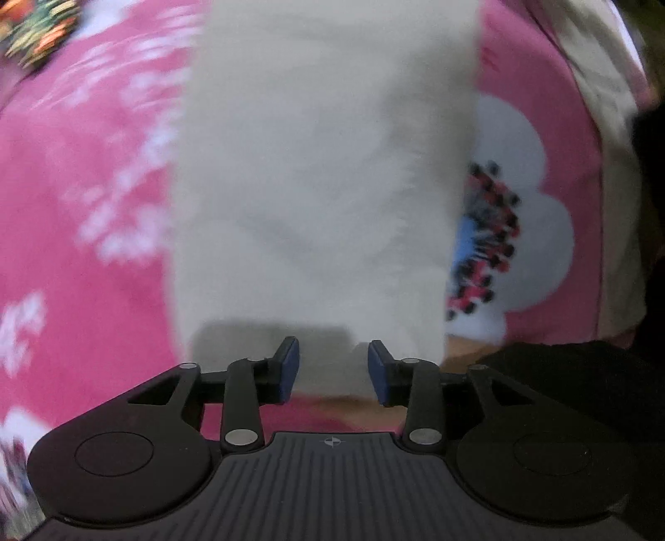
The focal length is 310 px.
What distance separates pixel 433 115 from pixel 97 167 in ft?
0.783

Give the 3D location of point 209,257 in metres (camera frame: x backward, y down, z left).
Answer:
(-0.177, -0.010, 0.076)

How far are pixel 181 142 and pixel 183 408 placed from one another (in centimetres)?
16.4

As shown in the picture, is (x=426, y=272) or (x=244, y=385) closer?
(x=244, y=385)

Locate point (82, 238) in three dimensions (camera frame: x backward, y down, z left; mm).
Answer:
(-167, -26, 181)

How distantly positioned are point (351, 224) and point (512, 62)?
211 millimetres

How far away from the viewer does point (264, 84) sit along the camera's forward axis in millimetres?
167

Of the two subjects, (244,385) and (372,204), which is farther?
(372,204)

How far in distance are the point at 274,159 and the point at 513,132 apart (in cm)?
18.4

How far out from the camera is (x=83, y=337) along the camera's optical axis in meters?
0.172

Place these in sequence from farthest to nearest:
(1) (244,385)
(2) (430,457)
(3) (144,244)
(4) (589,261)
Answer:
(4) (589,261) > (3) (144,244) > (1) (244,385) > (2) (430,457)

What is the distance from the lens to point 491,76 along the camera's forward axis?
188mm

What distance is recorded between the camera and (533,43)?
0.188 meters

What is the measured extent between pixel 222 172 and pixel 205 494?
17.0cm

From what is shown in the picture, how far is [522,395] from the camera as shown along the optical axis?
0.238 feet

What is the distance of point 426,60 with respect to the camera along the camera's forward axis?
0.578 feet

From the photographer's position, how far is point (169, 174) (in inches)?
6.66

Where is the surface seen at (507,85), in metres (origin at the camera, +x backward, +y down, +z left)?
(-0.191, -0.155, -0.143)

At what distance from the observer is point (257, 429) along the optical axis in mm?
65

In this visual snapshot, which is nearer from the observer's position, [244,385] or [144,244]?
[244,385]

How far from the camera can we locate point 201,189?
0.172 m

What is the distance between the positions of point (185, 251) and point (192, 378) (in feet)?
0.367

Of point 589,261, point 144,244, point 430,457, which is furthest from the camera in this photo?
point 589,261
